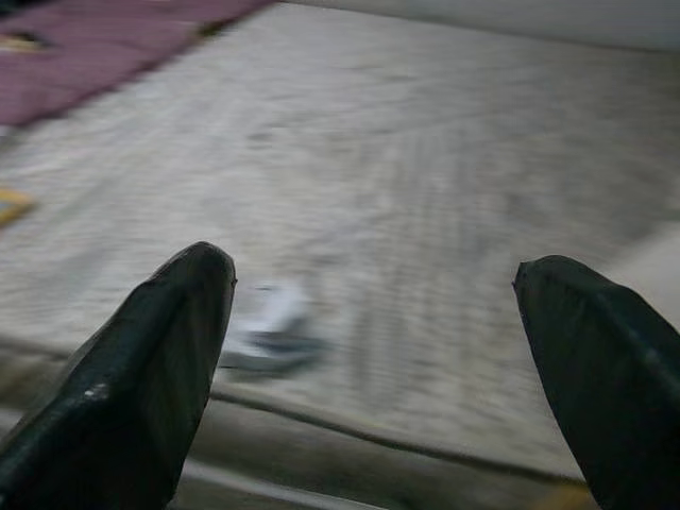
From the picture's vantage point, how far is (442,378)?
0.360m

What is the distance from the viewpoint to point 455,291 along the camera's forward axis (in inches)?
17.15

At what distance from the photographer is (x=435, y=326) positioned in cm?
40.0

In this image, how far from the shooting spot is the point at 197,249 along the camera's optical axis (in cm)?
9.4

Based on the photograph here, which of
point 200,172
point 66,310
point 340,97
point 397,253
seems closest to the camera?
point 66,310

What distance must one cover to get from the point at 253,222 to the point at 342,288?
0.141 meters

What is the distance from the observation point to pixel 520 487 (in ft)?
1.023

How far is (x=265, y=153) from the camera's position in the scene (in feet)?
2.033

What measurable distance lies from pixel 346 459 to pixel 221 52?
0.884m

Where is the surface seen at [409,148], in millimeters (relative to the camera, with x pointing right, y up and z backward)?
(111, 161, -663)

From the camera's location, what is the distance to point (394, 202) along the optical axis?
0.546m

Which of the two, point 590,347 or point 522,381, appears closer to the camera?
point 590,347

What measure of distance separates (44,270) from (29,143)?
0.933 feet

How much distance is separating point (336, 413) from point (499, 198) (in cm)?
38.0

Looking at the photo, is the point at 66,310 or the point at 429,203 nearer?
the point at 66,310

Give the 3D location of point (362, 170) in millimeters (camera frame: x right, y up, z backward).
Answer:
(35, 114, -600)

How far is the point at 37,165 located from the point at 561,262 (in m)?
0.653

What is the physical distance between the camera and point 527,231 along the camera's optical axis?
1.724 feet

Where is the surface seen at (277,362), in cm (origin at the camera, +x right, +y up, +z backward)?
(-4.7, -8.7, -34.4)

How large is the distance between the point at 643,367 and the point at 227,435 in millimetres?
323

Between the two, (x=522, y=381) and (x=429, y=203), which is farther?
(x=429, y=203)

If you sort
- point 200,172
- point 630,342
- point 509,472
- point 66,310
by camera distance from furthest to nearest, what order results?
point 200,172, point 66,310, point 509,472, point 630,342

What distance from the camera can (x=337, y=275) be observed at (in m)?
0.439
